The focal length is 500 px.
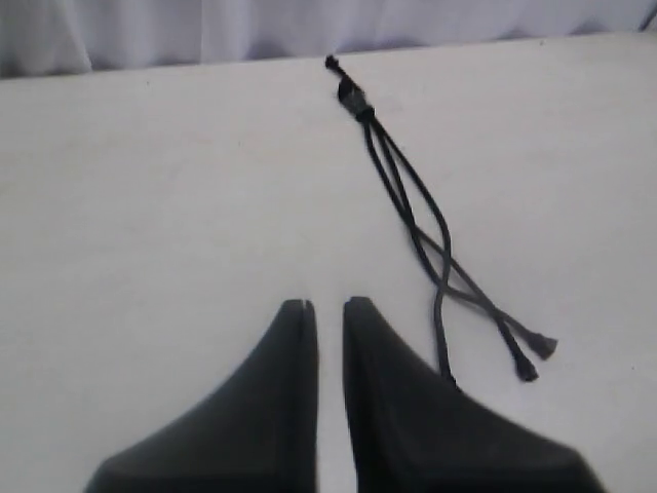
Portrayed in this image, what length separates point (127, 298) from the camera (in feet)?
1.42

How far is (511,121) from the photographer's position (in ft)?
2.21

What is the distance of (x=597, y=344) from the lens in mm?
482

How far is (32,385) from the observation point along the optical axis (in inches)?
14.82

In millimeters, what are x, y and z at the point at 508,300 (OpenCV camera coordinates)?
(178, 75, 496)

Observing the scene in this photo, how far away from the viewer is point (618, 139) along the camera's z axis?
692mm

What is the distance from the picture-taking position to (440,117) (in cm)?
65.5

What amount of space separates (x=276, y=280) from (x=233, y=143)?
183 mm

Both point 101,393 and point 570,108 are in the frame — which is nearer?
point 101,393

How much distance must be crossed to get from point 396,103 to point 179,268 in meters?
0.36

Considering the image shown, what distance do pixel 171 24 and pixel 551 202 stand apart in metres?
0.49

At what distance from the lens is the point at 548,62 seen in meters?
0.79

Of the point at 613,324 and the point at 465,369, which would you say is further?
the point at 613,324

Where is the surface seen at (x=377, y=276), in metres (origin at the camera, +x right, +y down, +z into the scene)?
(0.049, 0.052, 0.488)

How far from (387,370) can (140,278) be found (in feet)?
1.32

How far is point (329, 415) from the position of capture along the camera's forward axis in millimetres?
399

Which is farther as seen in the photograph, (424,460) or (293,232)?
(293,232)
